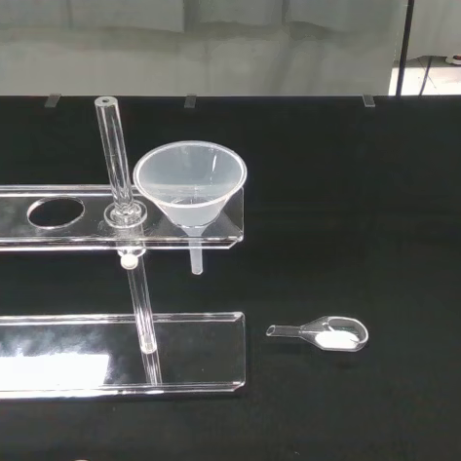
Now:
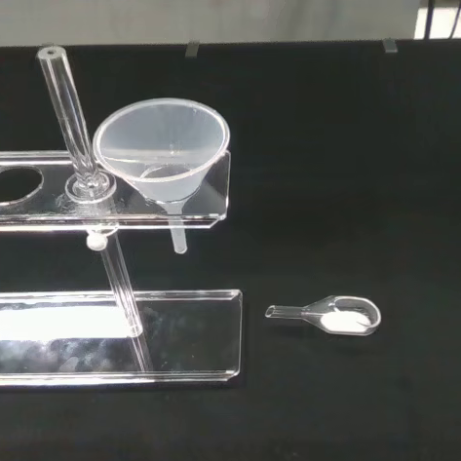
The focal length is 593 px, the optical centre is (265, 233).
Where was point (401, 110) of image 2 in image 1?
[380, 158]
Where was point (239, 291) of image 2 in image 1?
[241, 314]
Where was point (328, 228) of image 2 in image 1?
[319, 259]
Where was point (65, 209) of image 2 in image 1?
[106, 232]
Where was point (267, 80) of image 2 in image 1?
[260, 130]
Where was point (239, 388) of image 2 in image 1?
[245, 397]
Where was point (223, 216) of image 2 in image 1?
[241, 238]
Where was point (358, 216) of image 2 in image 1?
[345, 249]
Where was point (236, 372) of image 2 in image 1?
[242, 383]
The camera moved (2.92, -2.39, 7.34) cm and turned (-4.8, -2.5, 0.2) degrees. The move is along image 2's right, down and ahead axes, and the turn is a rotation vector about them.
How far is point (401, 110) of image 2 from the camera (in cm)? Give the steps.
Match in image 1: (380, 158)
Lens distortion: small
With the camera's turn undone = (380, 158) rotated by (4.8, 2.5, -0.2) degrees = (409, 105)
Shift in x = 409 - 401 = 8 px, too small to triangulate
Depth ≈ 80.7 cm
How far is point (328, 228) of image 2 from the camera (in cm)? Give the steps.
Match in image 1: (319, 259)
Lens distortion: small
With the camera's turn undone = (319, 259) rotated by (4.8, 2.5, -0.2) degrees = (345, 209)
Shift in y = 209 - 228 = -19 px
Pixels from centre = 209 - 233 = -24 px
Depth = (focal length · move down - pixels from centre · move ahead) / shift = (593 · (-2.39) - (-24) · 7.34) / (-19) = (-1417.27 - (-176.16)) / (-19) = -1241.11 / (-19) = 65.3 cm
